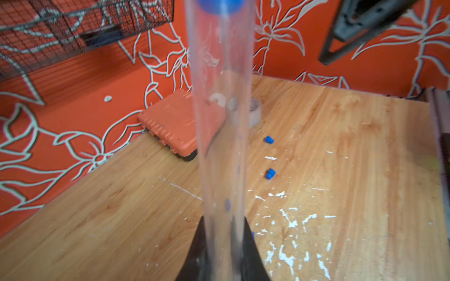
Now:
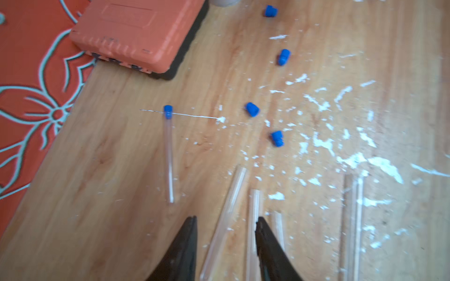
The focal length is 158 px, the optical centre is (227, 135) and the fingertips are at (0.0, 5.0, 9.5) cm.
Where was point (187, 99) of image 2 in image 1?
[193, 180]
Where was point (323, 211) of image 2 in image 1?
out of view
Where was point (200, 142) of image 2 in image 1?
[189, 219]
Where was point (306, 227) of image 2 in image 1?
out of view
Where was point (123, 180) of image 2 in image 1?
[116, 230]
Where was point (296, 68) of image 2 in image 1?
[278, 185]
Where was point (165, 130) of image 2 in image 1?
[167, 199]
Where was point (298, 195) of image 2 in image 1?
out of view
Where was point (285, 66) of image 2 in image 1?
[270, 180]
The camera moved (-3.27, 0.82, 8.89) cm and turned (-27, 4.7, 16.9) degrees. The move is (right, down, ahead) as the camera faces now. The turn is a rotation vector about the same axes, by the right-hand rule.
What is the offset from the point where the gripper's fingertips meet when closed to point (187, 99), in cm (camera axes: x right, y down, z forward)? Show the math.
In image 1: (193, 180)
Lens distortion: small, but non-square pixels can throw off triangulation
Estimated depth ≈ 29.5 cm
Right of the camera ≈ -7.5 cm
Down from the camera ≈ -6.3 cm
From the fingertips = (right, down, depth) - fingertips = (-7.5, -6.3, 29.5) - (0.0, 5.0, 9.5) = (-7.5, -11.3, 20.0) cm
Between the fingers? no
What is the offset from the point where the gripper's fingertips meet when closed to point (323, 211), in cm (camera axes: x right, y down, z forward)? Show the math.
In image 1: out of view, so can't triangulate
Estimated depth ≈ 19.9 cm
Right of the camera ≈ 12.0 cm
Down from the camera ≈ 9.0 cm
From the fingertips = (right, down, depth) - fingertips = (12.0, 9.0, 19.9) - (0.0, 5.0, 9.5) = (12.0, 4.0, 10.4) cm
Between the fingers? no
